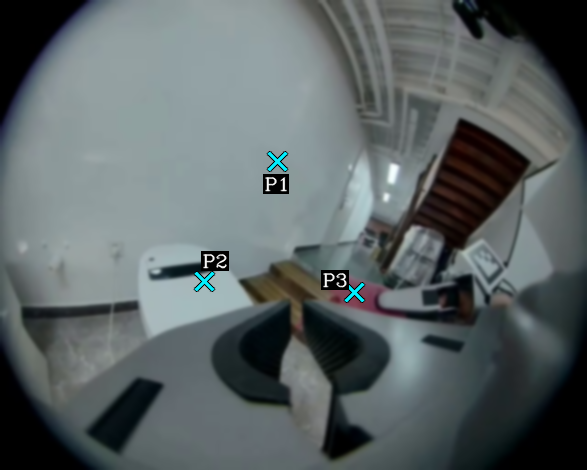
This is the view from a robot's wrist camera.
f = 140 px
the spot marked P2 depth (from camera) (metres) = 0.483
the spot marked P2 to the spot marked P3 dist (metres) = 0.550
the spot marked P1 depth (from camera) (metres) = 0.962
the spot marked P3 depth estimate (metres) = 0.178
